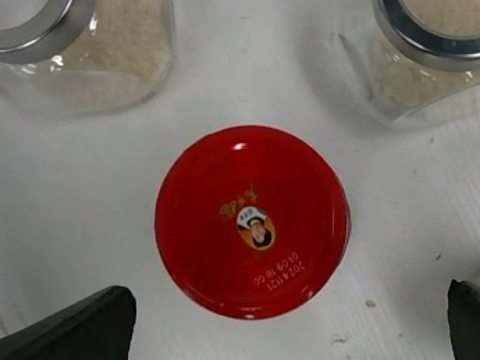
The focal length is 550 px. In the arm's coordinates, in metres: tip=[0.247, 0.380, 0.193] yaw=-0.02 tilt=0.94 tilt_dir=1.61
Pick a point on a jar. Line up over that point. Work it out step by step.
Jar: pixel (70, 34)
Where the gripper would land: (301, 288)
Offset right in the picture: about -0.101 m
Offset up in the picture: about 0.107 m
Picture right, in the arm's axes = (cos(yaw), sin(yaw)) = (cos(-0.02), sin(-0.02)) = (1.000, -0.020)
Picture up, in the arm's axes = (-sin(yaw), cos(yaw)) = (0.020, 1.000)
Move = offset right * picture right + offset up * picture up = -0.101 * (1.000, -0.020) + 0.107 * (0.020, 1.000) = (-0.099, 0.109) m
Target = tip + move = (0.247, 0.380) + (-0.099, 0.109) = (0.148, 0.489) m
Length of the move = sqrt((-0.099)^2 + 0.109^2) = 0.147 m
Lined up to begin with (within 0.02 m)? 0.147 >= 0.02, so no
